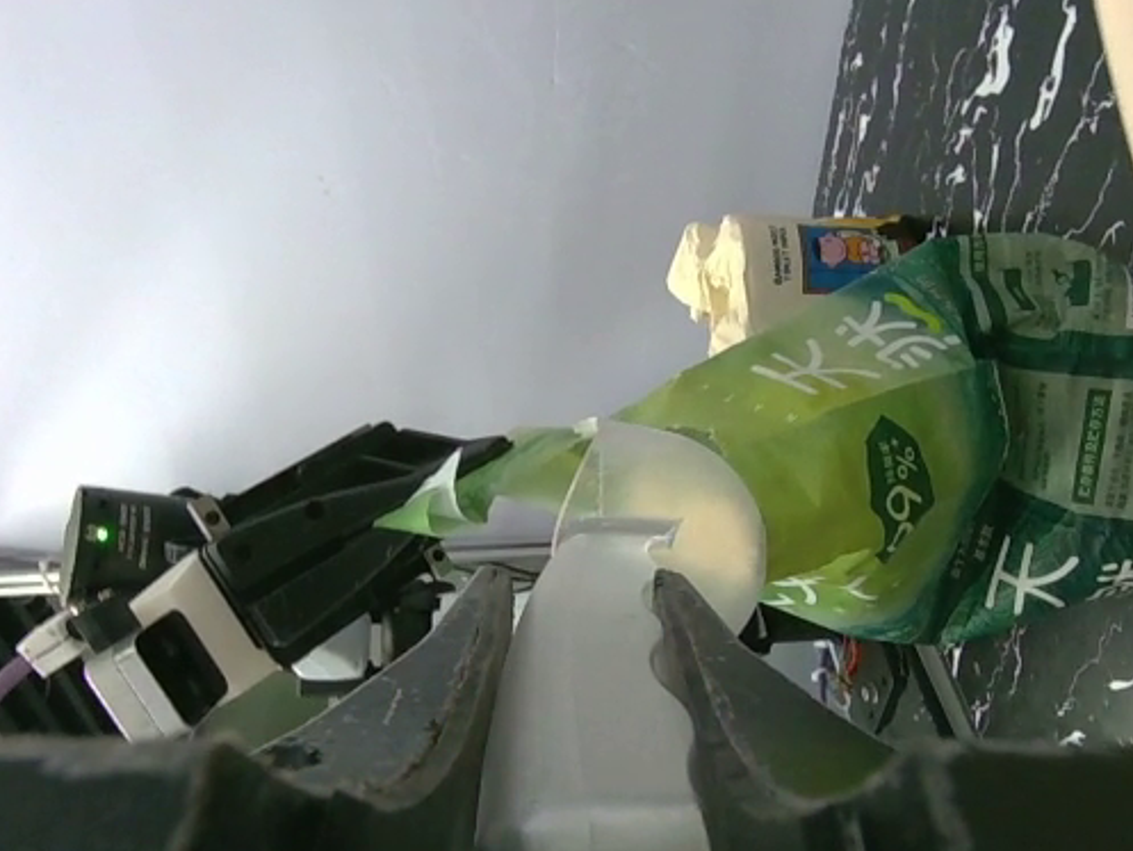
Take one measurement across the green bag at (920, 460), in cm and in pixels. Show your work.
Real size ≈ 14.1 cm
Edges: (864, 279), (975, 633)
Apparent size = √((975 − 864)² + (633 − 279)²) = 371 px
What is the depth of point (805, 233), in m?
0.528
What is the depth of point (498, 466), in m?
0.331
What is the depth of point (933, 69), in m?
0.508
